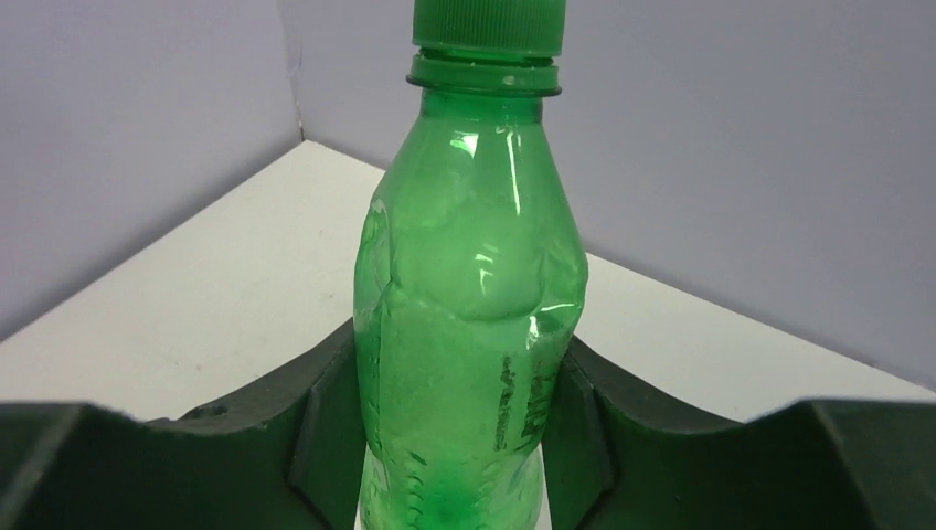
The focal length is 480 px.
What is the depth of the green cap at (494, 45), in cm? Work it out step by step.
Actual size ≈ 2.9 cm
Endpoints: (414, 43), (561, 48)
Size in the image = sqrt((561 - 414)^2 + (48 - 43)^2) = 147 px
Distance = focal length * actual size / size in the image = 480 * 2.9 / 147 = 9.5 cm
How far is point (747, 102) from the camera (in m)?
0.53
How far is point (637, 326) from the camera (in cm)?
67.3
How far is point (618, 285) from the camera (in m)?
0.72
